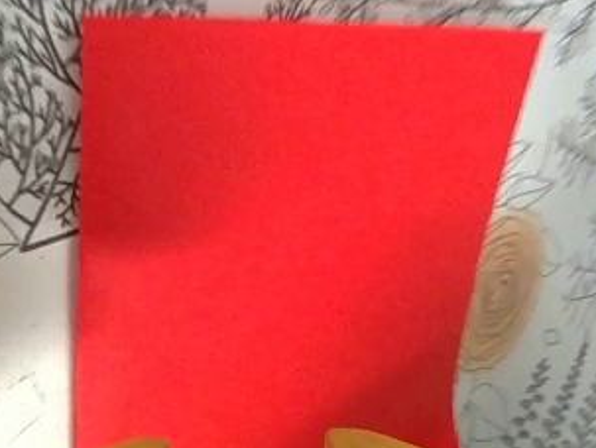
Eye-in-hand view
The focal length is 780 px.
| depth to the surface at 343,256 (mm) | 144 |
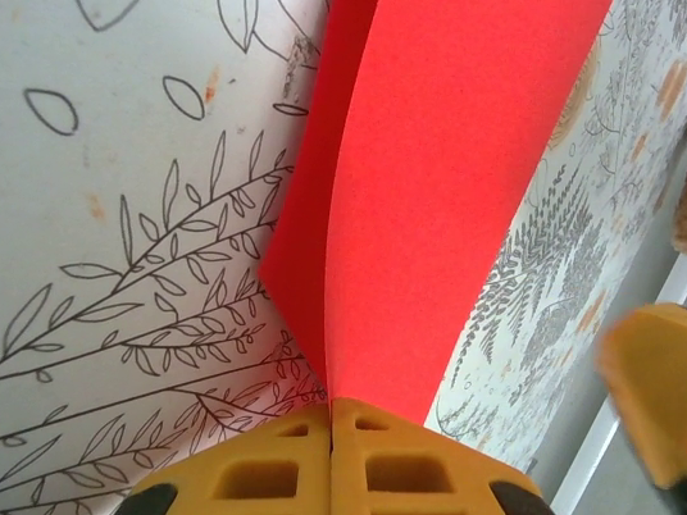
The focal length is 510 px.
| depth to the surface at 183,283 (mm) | 74 |
